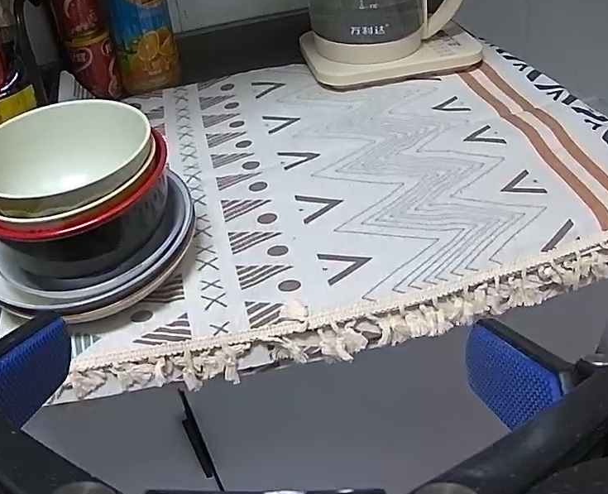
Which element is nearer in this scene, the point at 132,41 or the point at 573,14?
the point at 132,41

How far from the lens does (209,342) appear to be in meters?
0.473

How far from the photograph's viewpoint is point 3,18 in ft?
1.951

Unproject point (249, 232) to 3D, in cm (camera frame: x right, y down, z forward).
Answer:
(-5.0, -1.3, 56.1)

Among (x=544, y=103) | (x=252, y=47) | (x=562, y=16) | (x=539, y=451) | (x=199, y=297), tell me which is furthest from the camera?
(x=562, y=16)

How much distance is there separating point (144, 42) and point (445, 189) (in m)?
0.429

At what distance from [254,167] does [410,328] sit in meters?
0.249

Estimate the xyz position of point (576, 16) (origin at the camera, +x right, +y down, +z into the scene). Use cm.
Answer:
(51.2, -41.2, 100.7)

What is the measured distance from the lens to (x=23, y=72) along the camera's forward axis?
2.049ft

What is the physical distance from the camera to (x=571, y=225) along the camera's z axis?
0.526m

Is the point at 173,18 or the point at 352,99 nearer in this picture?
the point at 352,99

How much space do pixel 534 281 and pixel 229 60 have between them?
20.61 inches

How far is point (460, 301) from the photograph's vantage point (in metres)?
0.503

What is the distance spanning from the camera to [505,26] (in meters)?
0.980

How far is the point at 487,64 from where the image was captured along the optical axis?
0.768m

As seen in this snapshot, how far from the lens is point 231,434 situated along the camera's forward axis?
23.52 inches

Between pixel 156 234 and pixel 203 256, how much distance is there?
6.2 cm

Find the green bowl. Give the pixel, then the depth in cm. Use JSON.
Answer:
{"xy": [62, 155], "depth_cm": 51.1}
